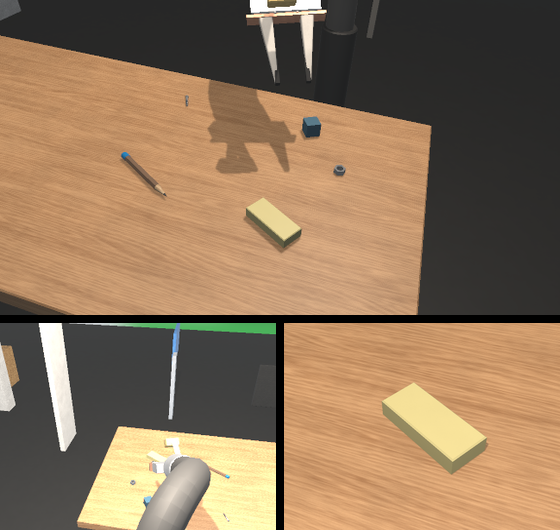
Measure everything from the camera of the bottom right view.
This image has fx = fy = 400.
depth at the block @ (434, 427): 28 centimetres.
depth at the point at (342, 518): 25 centimetres.
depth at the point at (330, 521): 25 centimetres.
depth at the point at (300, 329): 39 centimetres.
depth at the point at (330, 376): 35 centimetres.
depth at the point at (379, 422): 31 centimetres.
